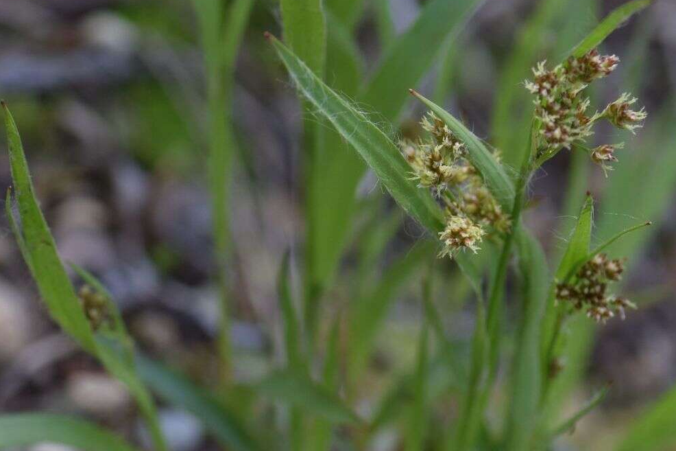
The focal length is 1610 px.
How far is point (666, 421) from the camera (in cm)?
27.5
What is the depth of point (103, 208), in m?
0.391
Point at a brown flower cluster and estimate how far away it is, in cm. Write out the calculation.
Location: (455, 189)
Edge pixels: (423, 119), (480, 244)
Span in pixels = sqrt((480 - 423)^2 + (244 - 119)^2) = 137 px
Physical span ≈ 1.8 cm
Distance from the camera = focal length * physical span / span in pixels = 1610 * 1.8 / 137 = 21.2 cm
